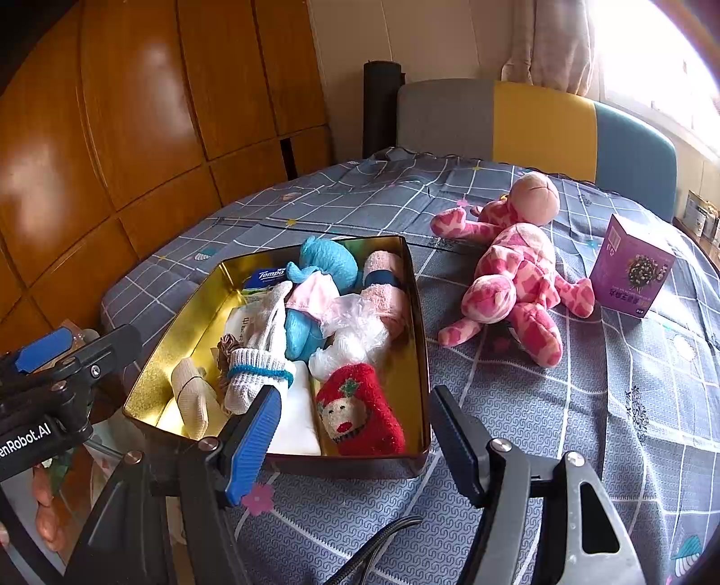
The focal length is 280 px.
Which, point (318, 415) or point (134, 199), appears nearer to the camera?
point (318, 415)

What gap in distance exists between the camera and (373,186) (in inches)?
26.59

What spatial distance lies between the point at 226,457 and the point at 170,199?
967mm

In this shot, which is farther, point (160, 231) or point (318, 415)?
point (160, 231)

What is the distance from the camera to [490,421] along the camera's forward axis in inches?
7.73

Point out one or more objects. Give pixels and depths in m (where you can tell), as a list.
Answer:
- purple box [630, 275]
- gold tin [419, 315]: 0.228 m
- pink giraffe plush [518, 275]: 0.226 m
- red sock [360, 410]: 0.195 m

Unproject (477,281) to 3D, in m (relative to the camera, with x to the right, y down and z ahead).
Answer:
(0.102, -0.028, 0.211)

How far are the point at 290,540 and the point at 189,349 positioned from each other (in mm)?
255

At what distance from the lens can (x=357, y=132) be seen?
119.2cm

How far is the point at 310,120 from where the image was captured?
3.635ft

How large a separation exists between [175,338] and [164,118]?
0.828 meters

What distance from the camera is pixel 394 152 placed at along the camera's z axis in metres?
0.899

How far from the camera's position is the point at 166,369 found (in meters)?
0.258

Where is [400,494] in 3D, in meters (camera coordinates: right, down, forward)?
(0.034, 0.132, 0.170)

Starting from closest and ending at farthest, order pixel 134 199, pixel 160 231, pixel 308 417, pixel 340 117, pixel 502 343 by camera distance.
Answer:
pixel 308 417
pixel 502 343
pixel 134 199
pixel 160 231
pixel 340 117

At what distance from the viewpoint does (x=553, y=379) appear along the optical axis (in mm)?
208

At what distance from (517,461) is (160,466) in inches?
4.12

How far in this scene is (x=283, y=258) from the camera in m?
0.377
